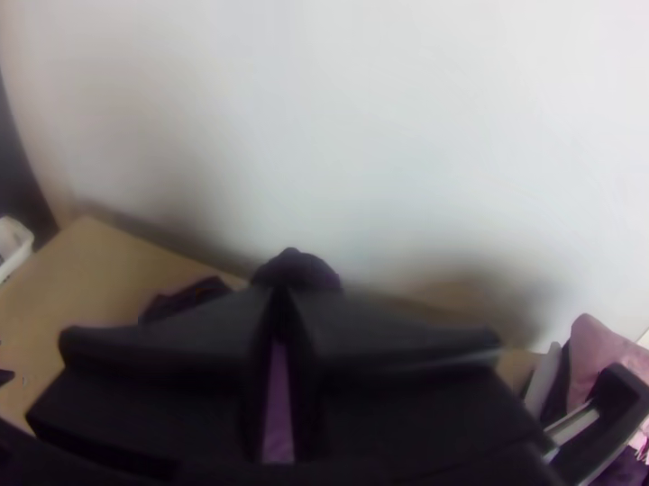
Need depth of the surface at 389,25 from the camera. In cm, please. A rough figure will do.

The depth is 30 cm.

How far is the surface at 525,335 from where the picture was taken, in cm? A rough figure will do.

The depth is 56 cm.

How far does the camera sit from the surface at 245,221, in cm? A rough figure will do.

Approximately 61 cm.

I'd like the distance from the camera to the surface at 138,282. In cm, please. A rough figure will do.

Roughly 51 cm.

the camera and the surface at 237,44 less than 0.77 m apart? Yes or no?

Yes

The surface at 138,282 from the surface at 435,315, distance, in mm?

Around 593 mm, point to point.

